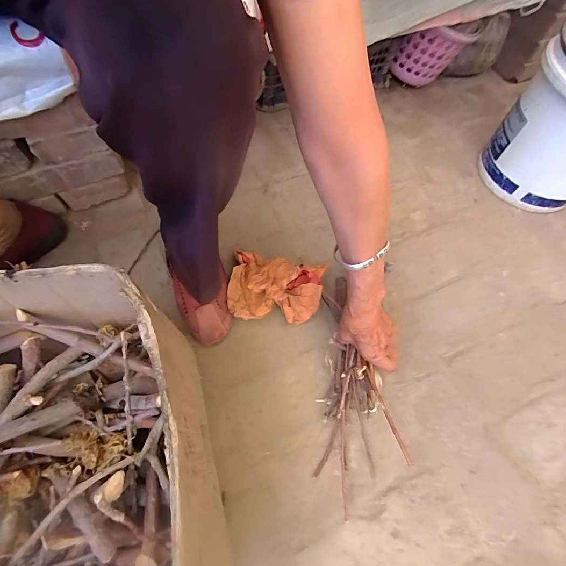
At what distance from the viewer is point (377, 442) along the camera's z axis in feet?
1.636

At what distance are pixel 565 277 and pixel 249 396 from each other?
2.178ft

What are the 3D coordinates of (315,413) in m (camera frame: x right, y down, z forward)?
(0.049, 0.204, 0.496)

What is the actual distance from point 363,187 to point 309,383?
33.8cm

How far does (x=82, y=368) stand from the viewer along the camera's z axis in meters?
0.362

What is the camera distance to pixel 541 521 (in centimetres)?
45.0

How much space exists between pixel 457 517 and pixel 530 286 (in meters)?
0.443

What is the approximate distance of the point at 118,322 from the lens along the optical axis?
1.329ft

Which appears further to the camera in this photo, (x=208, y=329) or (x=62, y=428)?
(x=208, y=329)

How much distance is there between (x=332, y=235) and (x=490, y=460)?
1.470ft

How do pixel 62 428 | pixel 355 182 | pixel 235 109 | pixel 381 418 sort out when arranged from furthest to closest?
pixel 381 418 > pixel 62 428 > pixel 355 182 > pixel 235 109

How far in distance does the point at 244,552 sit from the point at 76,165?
25.39 inches

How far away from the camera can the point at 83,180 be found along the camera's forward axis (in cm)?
56.6

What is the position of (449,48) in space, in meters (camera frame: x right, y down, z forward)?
(0.388, -0.547, 0.767)

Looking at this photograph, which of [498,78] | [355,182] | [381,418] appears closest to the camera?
[355,182]

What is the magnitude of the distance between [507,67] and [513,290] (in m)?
0.727

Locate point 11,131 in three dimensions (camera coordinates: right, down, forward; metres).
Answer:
(-0.395, -0.219, 0.456)

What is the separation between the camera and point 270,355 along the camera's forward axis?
0.530 metres

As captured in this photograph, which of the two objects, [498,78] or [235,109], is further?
[498,78]

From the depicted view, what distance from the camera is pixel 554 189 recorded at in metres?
0.647

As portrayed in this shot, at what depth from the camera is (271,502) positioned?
0.437 metres

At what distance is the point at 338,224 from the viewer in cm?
34.2

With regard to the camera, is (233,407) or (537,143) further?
(537,143)
